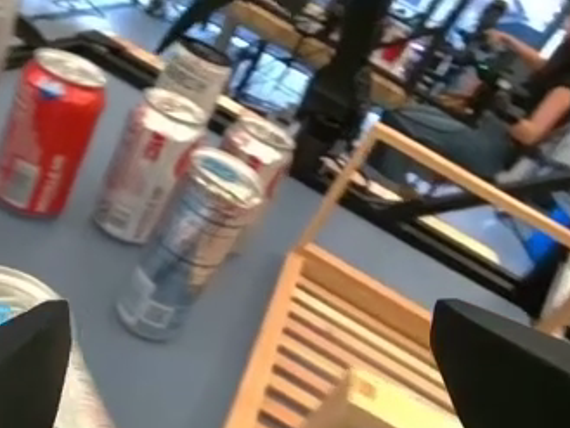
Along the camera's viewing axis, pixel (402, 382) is 51.1 cm out.
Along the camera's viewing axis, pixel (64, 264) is 40.2 cm out.
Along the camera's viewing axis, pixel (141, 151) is 42.6 cm out.
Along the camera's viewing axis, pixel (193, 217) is 34.4 cm out.
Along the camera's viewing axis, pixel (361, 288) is 56.1 cm out.
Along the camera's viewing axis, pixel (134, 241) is 46.3 cm out.
